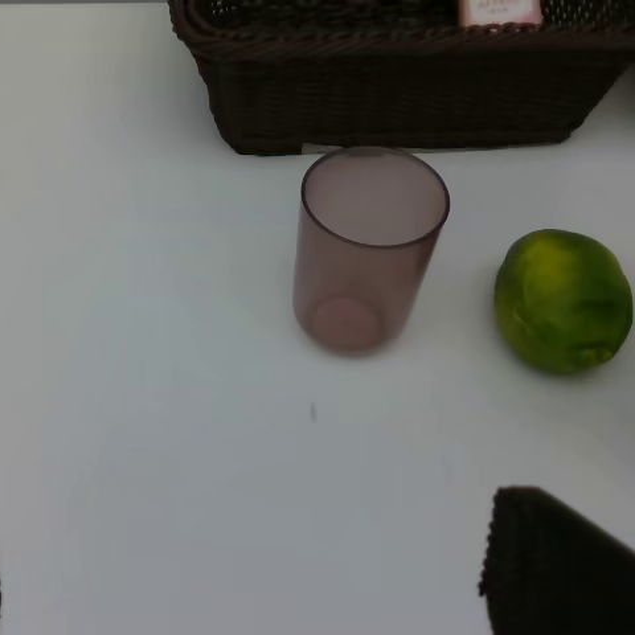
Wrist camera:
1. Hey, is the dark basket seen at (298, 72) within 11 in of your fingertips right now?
nope
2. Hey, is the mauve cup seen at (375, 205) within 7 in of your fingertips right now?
nope
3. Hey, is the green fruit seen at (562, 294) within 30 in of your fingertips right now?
yep
